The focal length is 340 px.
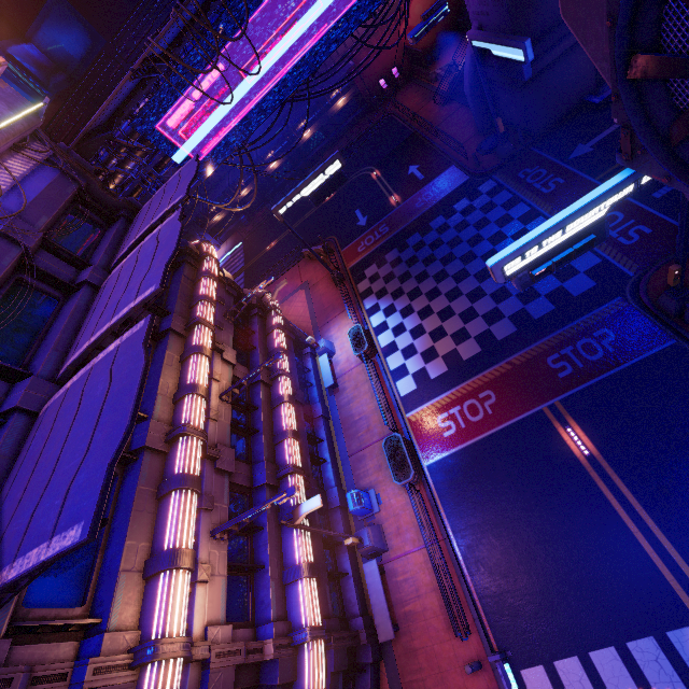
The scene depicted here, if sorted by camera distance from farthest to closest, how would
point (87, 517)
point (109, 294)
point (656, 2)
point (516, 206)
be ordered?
1. point (516, 206)
2. point (109, 294)
3. point (656, 2)
4. point (87, 517)

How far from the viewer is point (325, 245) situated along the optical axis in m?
27.4

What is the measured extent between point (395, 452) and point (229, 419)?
7.33m

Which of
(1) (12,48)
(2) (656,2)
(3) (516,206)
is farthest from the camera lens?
(1) (12,48)

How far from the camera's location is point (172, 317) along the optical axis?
1352cm

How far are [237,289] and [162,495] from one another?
1202 centimetres

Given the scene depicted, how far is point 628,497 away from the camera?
11047mm

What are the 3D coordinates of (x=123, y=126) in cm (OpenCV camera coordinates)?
(-1140, -1123, 1775)

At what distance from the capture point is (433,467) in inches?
597

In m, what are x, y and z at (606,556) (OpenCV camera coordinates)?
(8.13, 6.56, 10.68)

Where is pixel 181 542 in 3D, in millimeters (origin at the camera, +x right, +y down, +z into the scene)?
(-3917, 4744, 8273)

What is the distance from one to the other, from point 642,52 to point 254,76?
1714 cm

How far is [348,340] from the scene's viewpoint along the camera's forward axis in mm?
22219

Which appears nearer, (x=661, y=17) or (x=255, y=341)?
(x=661, y=17)

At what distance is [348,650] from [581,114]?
29.3 m

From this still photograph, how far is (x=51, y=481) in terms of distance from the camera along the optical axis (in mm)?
5234

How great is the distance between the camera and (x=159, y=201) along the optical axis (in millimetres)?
12562

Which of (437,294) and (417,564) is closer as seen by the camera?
(417,564)

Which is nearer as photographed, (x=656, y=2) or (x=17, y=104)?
(x=656, y=2)

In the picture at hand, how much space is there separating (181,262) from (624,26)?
16665mm

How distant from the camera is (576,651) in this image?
10.1m

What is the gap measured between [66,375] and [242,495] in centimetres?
704

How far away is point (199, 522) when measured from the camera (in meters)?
9.88
